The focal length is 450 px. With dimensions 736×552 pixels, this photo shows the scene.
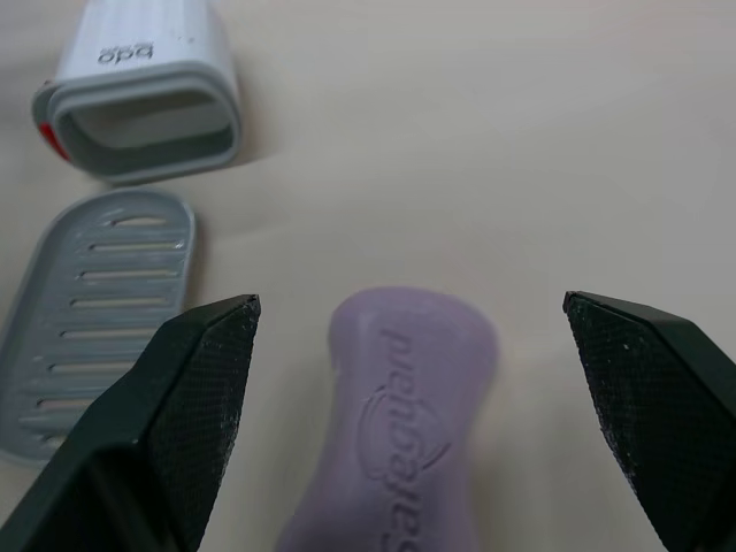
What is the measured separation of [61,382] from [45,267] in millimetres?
51

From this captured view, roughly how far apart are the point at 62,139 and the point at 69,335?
7.7 cm

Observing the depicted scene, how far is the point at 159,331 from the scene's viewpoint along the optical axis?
0.072 m

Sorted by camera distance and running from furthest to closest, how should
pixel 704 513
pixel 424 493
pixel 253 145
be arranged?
pixel 253 145 > pixel 424 493 > pixel 704 513

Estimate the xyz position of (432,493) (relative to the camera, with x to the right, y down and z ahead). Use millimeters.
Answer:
(13, 45, 93)

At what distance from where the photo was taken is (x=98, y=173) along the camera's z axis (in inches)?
7.05

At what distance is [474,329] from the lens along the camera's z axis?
0.125 meters

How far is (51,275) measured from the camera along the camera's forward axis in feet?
0.522

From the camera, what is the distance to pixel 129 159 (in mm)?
186

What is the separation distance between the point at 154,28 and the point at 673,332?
205mm

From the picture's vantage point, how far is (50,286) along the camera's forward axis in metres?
0.156

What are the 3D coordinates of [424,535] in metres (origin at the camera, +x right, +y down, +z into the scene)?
(0.010, 0.051, 0.088)

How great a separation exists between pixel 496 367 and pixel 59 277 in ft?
0.496

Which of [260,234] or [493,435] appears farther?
[260,234]

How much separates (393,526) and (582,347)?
53mm

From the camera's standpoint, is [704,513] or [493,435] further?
[493,435]

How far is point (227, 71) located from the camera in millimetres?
179

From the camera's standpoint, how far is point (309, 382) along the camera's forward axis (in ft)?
0.391

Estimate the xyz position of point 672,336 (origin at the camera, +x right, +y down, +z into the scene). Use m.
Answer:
(0.047, 0.009, 0.070)

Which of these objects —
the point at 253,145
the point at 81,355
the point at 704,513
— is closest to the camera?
the point at 704,513

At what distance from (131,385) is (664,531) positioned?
0.082 meters

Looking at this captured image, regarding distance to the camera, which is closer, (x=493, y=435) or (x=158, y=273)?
(x=493, y=435)

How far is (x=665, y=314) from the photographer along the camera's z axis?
0.252ft
